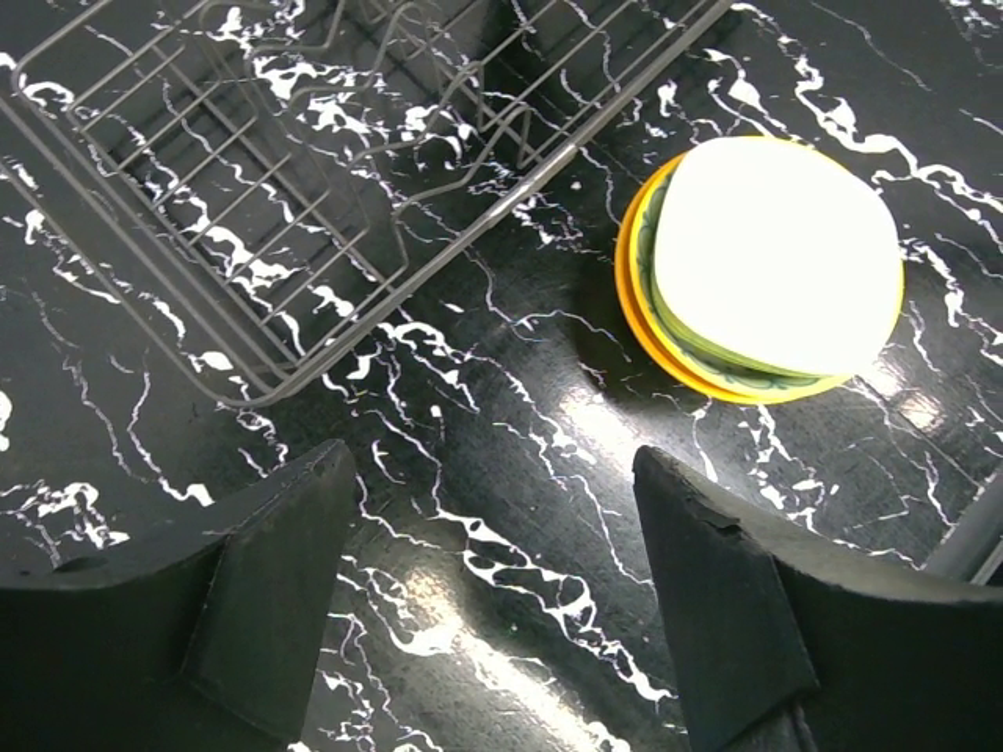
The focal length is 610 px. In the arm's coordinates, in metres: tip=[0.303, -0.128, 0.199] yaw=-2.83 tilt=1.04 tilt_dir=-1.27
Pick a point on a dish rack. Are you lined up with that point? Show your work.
Dish rack: pixel (259, 171)
Where the gripper would land if it went straight down: (492, 476)
Error right in the image ≈ -0.138 m
Error up in the image ≈ 0.175 m
Image right, in the arm's axes = (cos(yaw), sin(yaw)) = (cos(-2.83), sin(-2.83)) = (-0.952, -0.307)
Image up, in the arm's axes = (-sin(yaw), cos(yaw)) = (0.307, -0.952)
Move = error right · image right + error up · image up = -0.138 · (-0.952, -0.307) + 0.175 · (0.307, -0.952) = (0.185, -0.124) m
Target = tip + move = (0.303, -0.128) + (0.185, -0.124) = (0.488, -0.252) m
Length of the move = √(0.185² + (-0.124)²) = 0.223 m
Lined up (within 0.02 m)? 0.223 ≥ 0.02, so no
